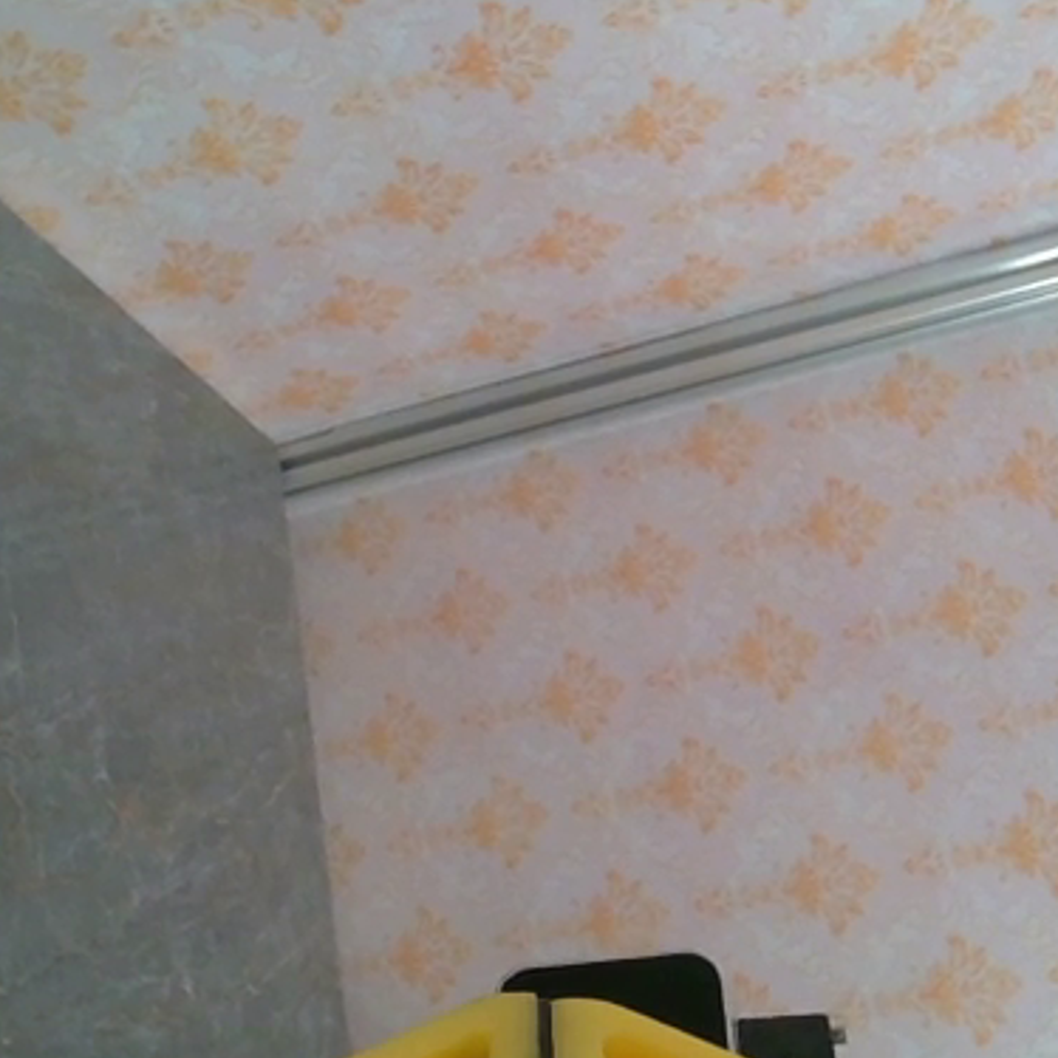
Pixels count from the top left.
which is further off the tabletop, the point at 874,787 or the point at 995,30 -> the point at 995,30
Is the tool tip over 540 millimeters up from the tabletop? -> nope
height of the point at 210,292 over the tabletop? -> 31 millimeters
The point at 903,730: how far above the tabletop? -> 343 millimeters
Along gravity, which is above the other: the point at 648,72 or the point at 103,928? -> the point at 648,72
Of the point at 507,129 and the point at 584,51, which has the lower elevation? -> the point at 507,129
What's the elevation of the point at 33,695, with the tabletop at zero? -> 0 millimeters
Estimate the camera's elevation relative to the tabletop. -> 263 millimeters
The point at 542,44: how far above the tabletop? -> 238 millimeters
